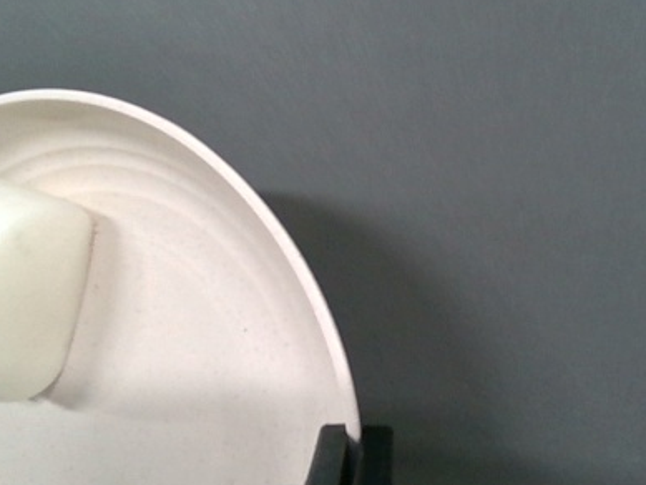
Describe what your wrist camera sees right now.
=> A round, off-white dish with a raised rim fills the lower left of the view, and a smooth, pale block with rounded corners sits inside it. The dish rests on a plain dark grey surface and casts a shadow to its right. Two dark gripper fingertips show at the bottom edge, right at the dish's rim.
Could you figure out which of pixel (409, 230) and the plate located at (200, 396) is farther away?
=> It's pixel (409, 230).
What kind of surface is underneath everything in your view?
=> It is a plain, dark grey surface.
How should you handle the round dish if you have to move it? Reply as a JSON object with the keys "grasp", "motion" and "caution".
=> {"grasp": "pinch the rim with one finger on each side", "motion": "move slowly and keep the dish level", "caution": "the pale block inside could slide or tip the dish"}
What's the spatial distance between the plate located at (200, 396) and pixel (504, 291) (inches)?
=> Looks like 4.0 inches.
How far apart are pixel (181, 376) and pixel (409, 230) in real space, point to point (inches)?
=> Close to 3.5 inches.
